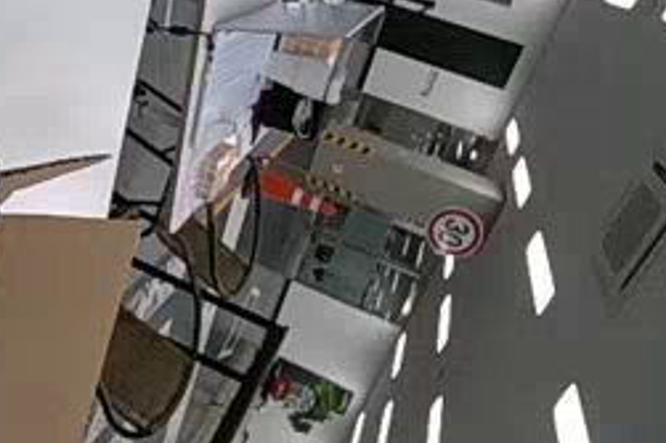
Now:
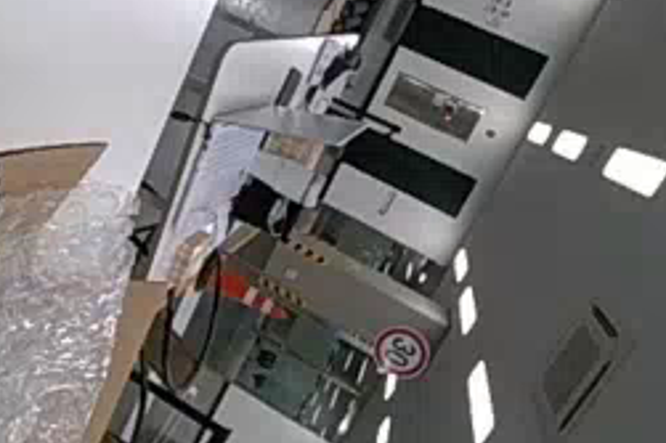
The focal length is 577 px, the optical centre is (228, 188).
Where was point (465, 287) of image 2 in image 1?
[518, 159]
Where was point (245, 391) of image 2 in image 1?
[306, 286]
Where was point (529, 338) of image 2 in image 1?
[587, 203]
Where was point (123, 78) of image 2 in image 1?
[78, 7]
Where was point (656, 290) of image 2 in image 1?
out of view
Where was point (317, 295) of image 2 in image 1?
[365, 187]
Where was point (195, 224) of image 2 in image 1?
[215, 137]
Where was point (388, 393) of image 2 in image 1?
[447, 273]
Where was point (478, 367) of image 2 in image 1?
[536, 237]
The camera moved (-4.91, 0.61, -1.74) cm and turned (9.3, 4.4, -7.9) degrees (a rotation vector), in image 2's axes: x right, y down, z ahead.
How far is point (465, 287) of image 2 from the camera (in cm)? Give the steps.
In image 1: (518, 159)
Lens distortion: small
With the camera's turn undone = (518, 159) rotated by (-9.3, -4.4, 7.9) degrees = (462, 288)
Disparity in x = 462 - 465 = -3 px, too small to triangulate
Depth by eye: about 808.5 cm
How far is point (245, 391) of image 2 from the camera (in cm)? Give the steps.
In image 1: (306, 286)
Lens distortion: small
With the camera's turn undone = (306, 286) rotated by (-9.3, -4.4, 7.9) degrees = (242, 392)
Disparity in x = 242 - 245 = -3 px, too small to triangulate
Depth by eye: about 1211.3 cm
